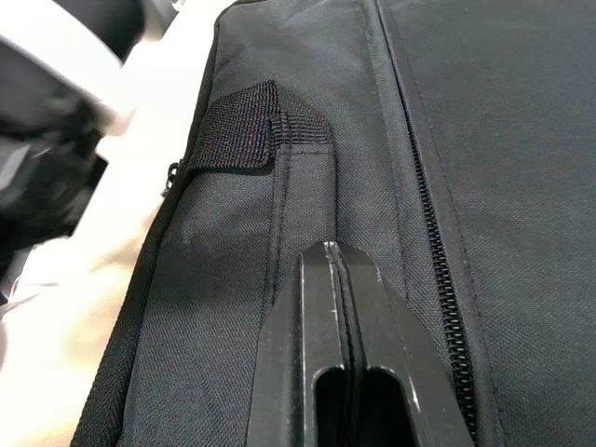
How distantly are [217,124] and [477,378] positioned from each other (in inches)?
4.62

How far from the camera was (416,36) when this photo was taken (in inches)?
6.47

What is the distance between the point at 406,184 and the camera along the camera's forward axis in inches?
4.37

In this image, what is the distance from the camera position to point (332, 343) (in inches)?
2.39

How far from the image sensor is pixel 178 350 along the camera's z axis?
0.311ft

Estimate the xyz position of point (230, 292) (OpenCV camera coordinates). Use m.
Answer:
(-0.019, 0.020, 0.102)

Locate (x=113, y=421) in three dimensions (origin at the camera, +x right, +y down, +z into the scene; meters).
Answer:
(-0.044, 0.047, 0.085)

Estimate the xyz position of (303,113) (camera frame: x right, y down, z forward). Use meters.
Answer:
(0.002, -0.040, 0.134)

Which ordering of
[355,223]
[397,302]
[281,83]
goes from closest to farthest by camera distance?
[397,302], [355,223], [281,83]

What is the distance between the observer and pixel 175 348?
0.312 feet

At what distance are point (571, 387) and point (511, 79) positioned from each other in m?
0.112

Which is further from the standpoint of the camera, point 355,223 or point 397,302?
point 355,223

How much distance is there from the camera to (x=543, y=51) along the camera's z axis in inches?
5.90

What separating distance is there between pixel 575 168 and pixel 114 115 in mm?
140

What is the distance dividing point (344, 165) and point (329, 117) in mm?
25

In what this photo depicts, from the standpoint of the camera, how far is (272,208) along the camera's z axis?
114 millimetres

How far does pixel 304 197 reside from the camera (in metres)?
0.113

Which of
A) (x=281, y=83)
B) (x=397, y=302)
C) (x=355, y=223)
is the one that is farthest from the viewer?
(x=281, y=83)

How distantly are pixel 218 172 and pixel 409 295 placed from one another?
0.076 m

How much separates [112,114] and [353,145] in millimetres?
76

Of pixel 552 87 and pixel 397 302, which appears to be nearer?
pixel 397 302

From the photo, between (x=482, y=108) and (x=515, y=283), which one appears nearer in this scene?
(x=515, y=283)

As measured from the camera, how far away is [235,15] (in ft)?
0.695
